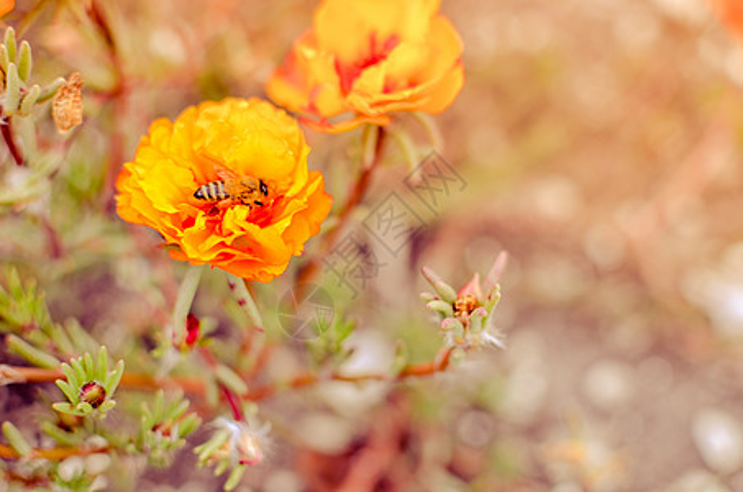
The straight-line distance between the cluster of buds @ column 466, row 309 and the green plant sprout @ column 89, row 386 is 6.9 cm.
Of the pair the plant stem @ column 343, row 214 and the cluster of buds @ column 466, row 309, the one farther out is the plant stem.
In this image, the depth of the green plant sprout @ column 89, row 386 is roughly 18.6 cm.
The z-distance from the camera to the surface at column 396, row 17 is 19.6 cm.
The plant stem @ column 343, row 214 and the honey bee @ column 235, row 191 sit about 4.5 cm from each other.
